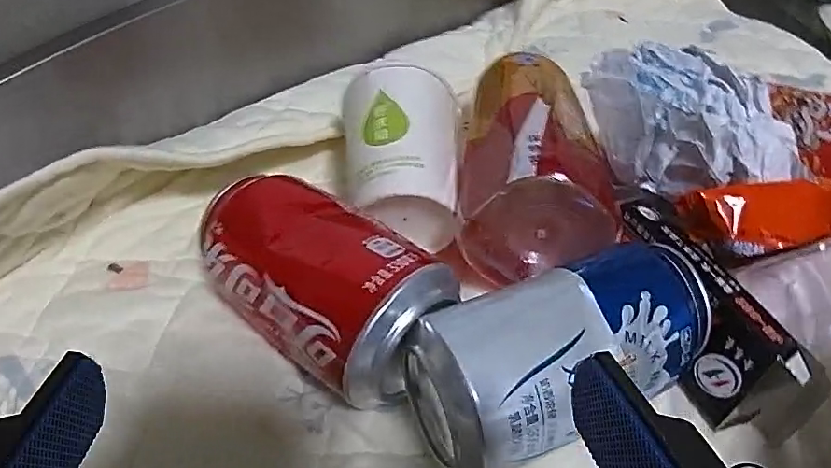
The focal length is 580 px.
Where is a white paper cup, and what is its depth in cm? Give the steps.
Location: (400, 112)
Endpoints: (346, 157), (456, 157)
Apparent span = 456 - 346 = 110 px
Physical span: about 5.3 cm
Depth = focal length * physical span / apparent span = 580 * 5.3 / 110 = 27.9 cm
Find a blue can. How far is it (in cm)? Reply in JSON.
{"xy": [649, 290], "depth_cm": 18.2}
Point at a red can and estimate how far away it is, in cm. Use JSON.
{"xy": [312, 272], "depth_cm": 21.1}
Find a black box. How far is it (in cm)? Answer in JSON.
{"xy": [753, 374], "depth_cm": 17.7}
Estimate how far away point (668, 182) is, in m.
0.232
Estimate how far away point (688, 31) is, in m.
0.464
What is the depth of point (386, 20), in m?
0.423
